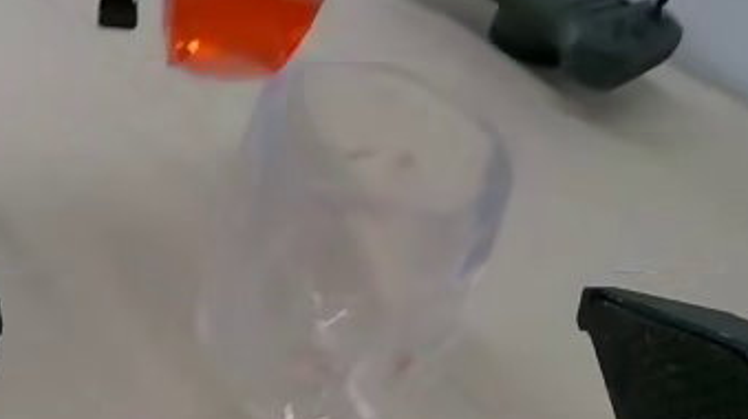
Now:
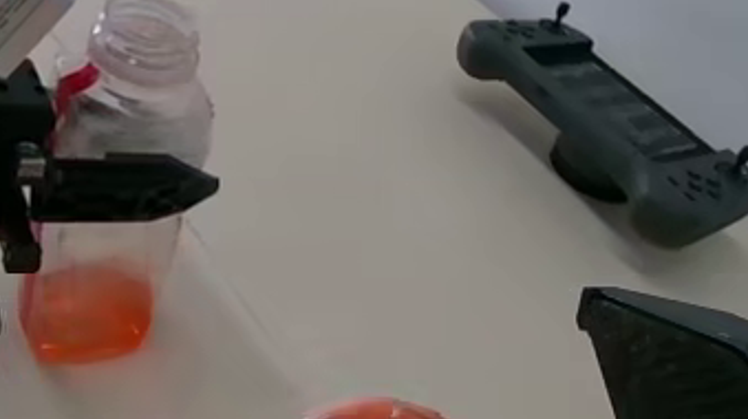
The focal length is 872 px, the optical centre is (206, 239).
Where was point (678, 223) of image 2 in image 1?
[608, 62]
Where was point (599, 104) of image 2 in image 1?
out of view
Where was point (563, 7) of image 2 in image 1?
out of view
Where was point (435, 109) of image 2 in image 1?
[379, 5]
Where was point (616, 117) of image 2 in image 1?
out of view
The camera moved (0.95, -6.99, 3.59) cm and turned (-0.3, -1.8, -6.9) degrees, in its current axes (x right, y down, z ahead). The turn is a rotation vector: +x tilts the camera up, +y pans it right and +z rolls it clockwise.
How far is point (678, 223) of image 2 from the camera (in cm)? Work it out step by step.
Same point in image 1: (608, 62)
Lens distortion: small
Without the rotation = (608, 62) rotated by (0.3, 1.8, 6.9) degrees = (661, 107)
Shift in y = 107 - 223 = -116 px
Pixels from centre = 107 - 239 = -132 px
Depth = (focal length * move down - pixels from centre * move ahead) / shift = (872 * (-6.99) - (-132) * 3.59) / (-116) = (-6095.28 - (-473.88)) / (-116) = -5621.4 / (-116) = 48.5 cm
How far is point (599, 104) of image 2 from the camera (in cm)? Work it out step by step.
Same point in image 1: out of view, so can't triangulate
Depth by eye: about 55.0 cm
